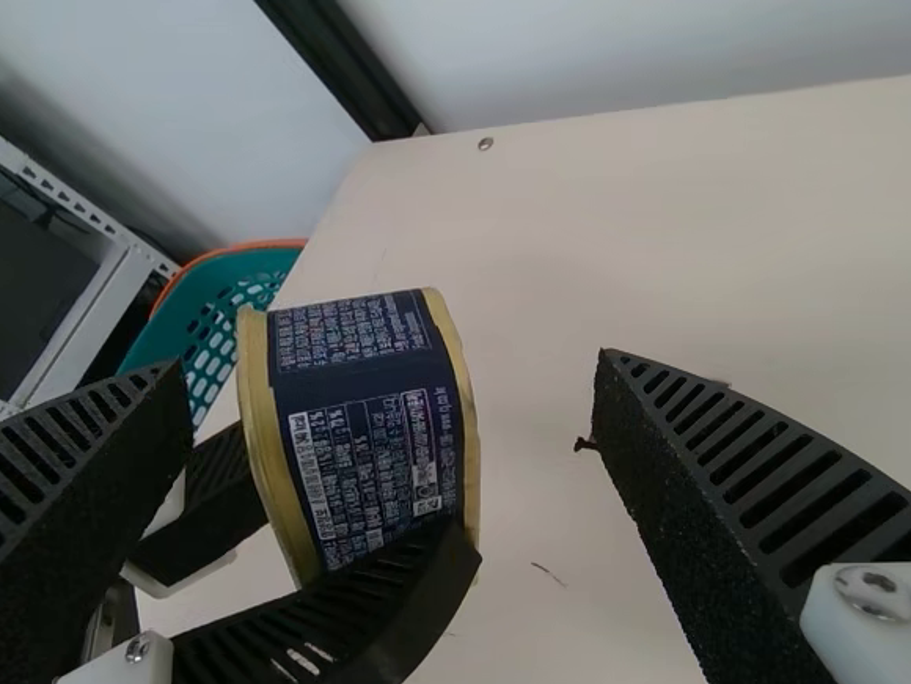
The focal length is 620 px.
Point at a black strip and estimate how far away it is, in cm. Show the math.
Position in the image: (327, 40)
Edges: (321, 78), (365, 41)
Size in the image = sqrt((365 - 321)^2 + (78 - 41)^2) = 57 px
Actual size: about 5.3 cm
Depth = focal length * actual size / size in the image = 620 * 5.3 / 57 = 57.6 cm
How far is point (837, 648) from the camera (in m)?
0.057
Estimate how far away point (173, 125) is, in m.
0.885
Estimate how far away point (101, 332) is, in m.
1.152
